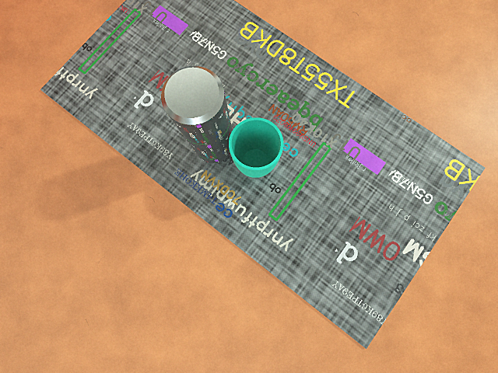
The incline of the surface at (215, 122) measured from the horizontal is 90°.
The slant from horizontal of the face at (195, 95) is 0°.
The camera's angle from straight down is 9°.
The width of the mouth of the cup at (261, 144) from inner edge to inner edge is 4.9 cm.
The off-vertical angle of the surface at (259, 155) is 89°.
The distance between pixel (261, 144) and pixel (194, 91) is 13.0 cm.
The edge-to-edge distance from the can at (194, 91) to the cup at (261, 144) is 0.5 cm.
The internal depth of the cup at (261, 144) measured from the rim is 7.4 cm.
